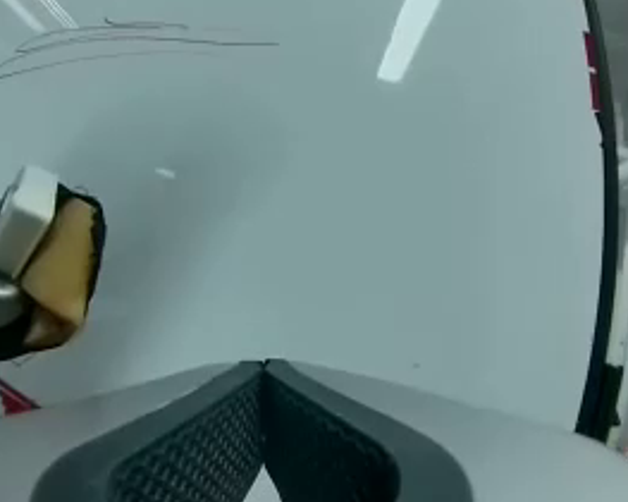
- camera range to point 223,419 (metres): 0.09
- point 495,237 depth from viewpoint (metres): 0.35
- Distance (point 108,125, point 495,237) (metres): 0.47
- depth reading for point 493,388 (metres): 0.34
- depth reading for point 144,438 (metres): 0.07
